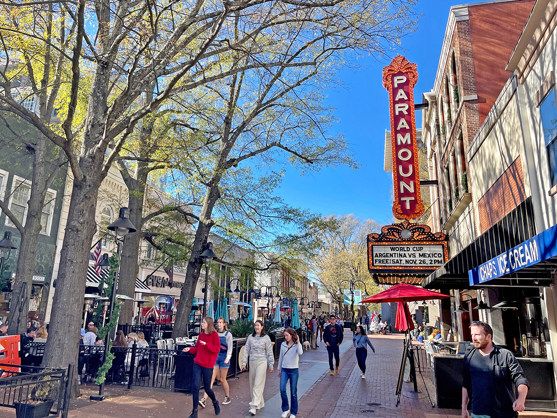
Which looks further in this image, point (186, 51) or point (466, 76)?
point (466, 76)

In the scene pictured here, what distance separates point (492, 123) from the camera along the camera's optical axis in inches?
420

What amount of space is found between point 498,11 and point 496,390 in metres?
15.0

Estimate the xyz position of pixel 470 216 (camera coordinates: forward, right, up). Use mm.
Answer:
(13719, 6648, -249)

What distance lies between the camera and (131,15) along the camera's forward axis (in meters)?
10.2

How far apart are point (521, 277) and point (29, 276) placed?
49.2 ft

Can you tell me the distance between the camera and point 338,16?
9711 millimetres

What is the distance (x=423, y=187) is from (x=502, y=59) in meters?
21.2

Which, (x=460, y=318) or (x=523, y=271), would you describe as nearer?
(x=523, y=271)

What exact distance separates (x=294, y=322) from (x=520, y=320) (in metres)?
14.7

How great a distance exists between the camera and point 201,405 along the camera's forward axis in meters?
8.07

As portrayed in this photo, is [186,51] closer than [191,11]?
No

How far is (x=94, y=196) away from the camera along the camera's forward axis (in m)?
8.62

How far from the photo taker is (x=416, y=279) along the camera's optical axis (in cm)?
1554

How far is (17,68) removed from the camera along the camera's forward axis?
1452cm

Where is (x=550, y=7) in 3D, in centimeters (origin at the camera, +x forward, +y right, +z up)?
(738, 506, 375)

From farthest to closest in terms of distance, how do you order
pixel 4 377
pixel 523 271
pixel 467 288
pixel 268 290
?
pixel 268 290 → pixel 467 288 → pixel 523 271 → pixel 4 377

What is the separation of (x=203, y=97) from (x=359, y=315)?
1981 inches

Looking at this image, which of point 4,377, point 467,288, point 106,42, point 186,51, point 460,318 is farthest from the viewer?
point 460,318

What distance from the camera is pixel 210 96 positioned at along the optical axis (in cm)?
1652

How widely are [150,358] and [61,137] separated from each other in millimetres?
5977

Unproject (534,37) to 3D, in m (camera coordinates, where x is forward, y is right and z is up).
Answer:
(8.09, 5.22, 3.49)

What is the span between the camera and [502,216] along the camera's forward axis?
1038cm
